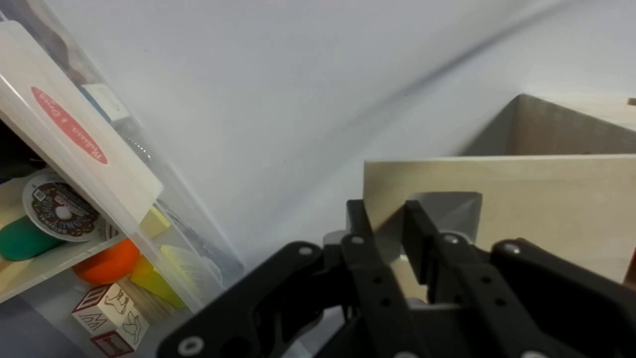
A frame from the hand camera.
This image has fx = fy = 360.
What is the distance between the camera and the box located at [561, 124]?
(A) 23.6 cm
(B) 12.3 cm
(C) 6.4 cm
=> (A) 23.6 cm
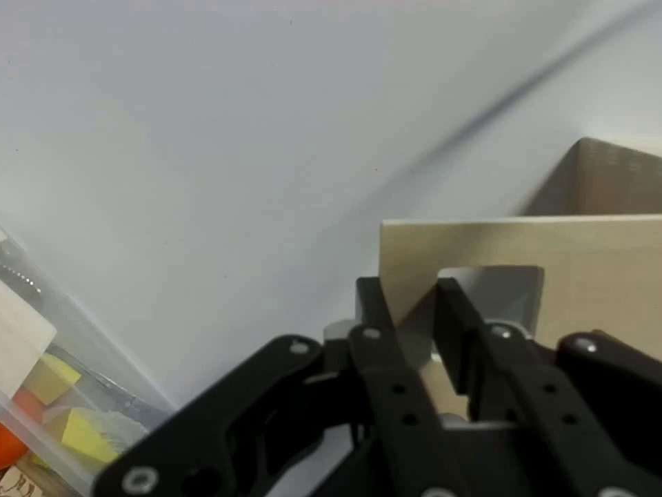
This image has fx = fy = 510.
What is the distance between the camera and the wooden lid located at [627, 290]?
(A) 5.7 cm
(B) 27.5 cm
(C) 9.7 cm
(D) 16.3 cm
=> (D) 16.3 cm
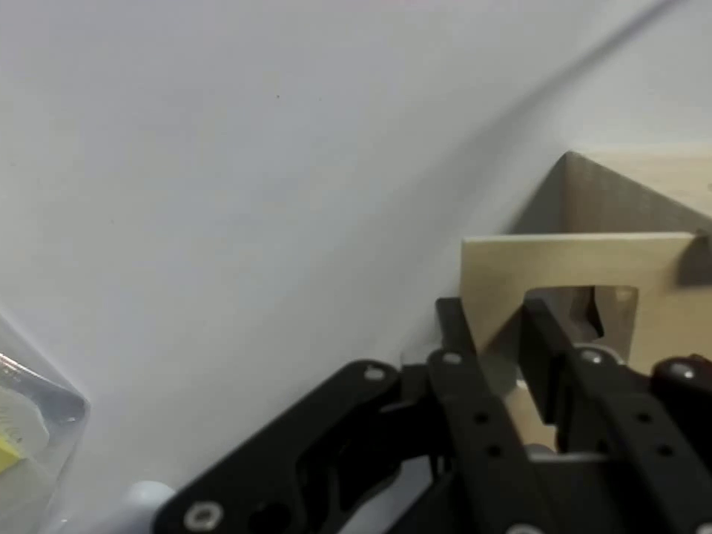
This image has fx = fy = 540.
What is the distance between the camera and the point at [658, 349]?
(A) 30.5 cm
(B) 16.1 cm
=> (B) 16.1 cm
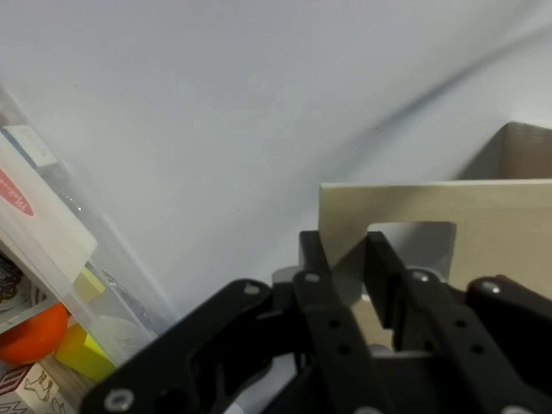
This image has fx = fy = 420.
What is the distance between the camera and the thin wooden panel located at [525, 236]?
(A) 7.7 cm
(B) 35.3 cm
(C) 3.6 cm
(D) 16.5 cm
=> (D) 16.5 cm
